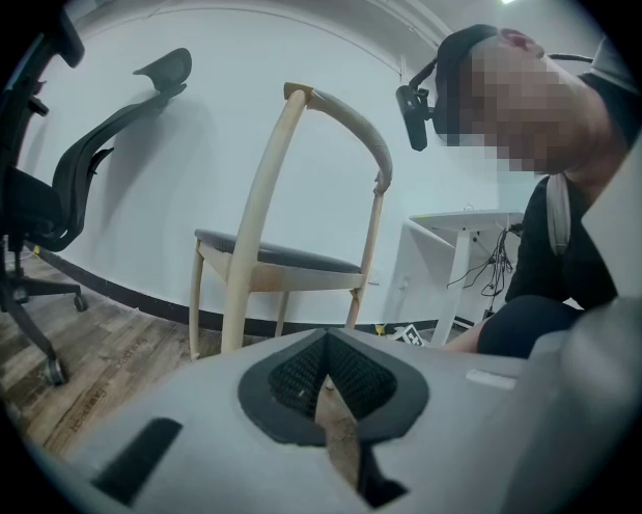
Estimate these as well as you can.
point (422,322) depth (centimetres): 104.9
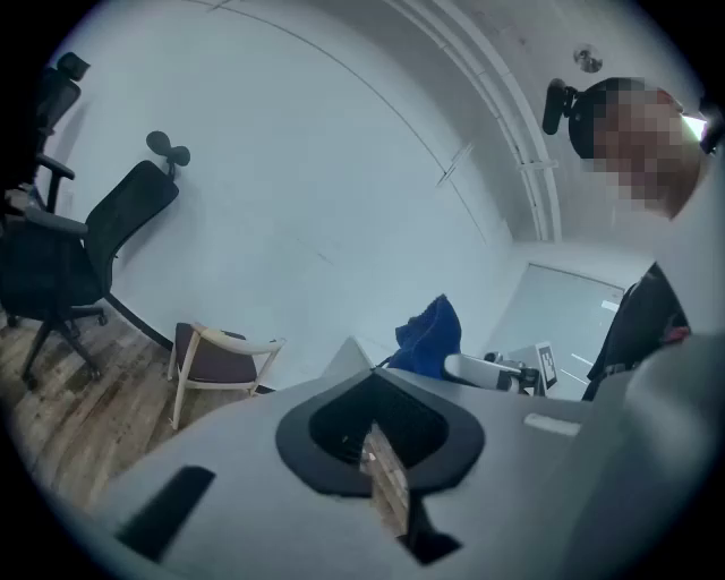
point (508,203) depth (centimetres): 148.4
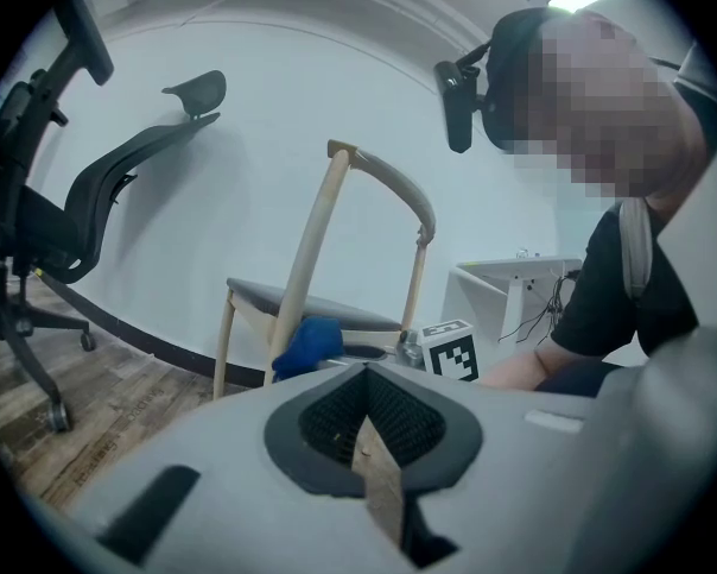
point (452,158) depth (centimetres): 97.3
